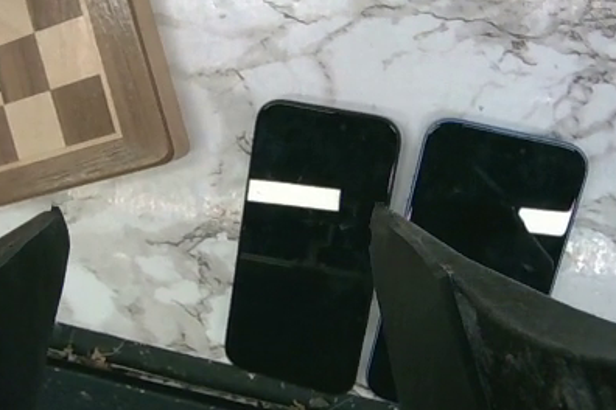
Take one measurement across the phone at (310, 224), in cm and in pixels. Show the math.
Real size ≈ 14.5 cm
Edges: (281, 379), (333, 109)
Apparent size = √((333 − 281)² + (379 − 109)²) = 275 px
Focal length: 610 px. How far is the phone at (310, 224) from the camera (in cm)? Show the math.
Depth = focal length × real size / apparent size = 610 × 14.5 / 275 = 32.2 cm
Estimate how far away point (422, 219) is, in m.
0.289
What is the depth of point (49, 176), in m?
0.324
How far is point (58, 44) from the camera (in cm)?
31.3
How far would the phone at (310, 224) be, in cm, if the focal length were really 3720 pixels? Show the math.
Depth = focal length × real size / apparent size = 3720 × 14.5 / 275 = 196.1 cm
